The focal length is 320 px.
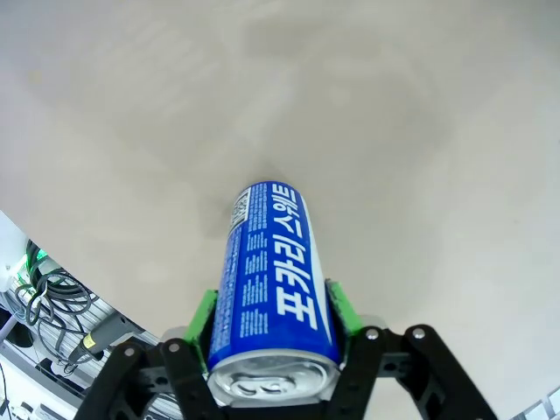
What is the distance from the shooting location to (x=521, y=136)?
18.3 cm

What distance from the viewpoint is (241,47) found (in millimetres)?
171

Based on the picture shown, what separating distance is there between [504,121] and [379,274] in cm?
15.7

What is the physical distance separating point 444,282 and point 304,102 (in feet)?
0.638

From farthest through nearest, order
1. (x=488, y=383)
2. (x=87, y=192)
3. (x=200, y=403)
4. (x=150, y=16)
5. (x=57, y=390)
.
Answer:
1. (x=57, y=390)
2. (x=488, y=383)
3. (x=87, y=192)
4. (x=150, y=16)
5. (x=200, y=403)

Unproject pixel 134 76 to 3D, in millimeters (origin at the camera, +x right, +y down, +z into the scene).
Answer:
(-97, -92, 178)

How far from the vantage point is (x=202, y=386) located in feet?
0.265

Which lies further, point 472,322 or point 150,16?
point 472,322

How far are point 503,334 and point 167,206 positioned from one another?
38.5 cm

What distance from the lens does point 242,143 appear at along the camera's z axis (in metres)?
0.200

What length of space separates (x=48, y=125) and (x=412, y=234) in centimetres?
29.9

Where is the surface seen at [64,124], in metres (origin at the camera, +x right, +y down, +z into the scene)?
(-0.165, -0.069, 0.193)

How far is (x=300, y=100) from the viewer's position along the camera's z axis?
7.28 inches

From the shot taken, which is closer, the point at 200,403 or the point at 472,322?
the point at 200,403

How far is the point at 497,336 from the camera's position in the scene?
0.287 meters

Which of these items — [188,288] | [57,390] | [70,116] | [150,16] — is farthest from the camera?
[57,390]

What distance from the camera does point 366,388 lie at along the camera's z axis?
78 mm

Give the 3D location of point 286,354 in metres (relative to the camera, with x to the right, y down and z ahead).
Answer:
(0.002, 0.043, 0.090)

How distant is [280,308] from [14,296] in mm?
508

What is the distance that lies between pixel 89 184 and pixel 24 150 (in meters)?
0.079

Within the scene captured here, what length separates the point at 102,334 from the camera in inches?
17.67

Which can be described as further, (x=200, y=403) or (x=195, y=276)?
(x=195, y=276)

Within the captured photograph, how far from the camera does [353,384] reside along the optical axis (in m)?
0.080
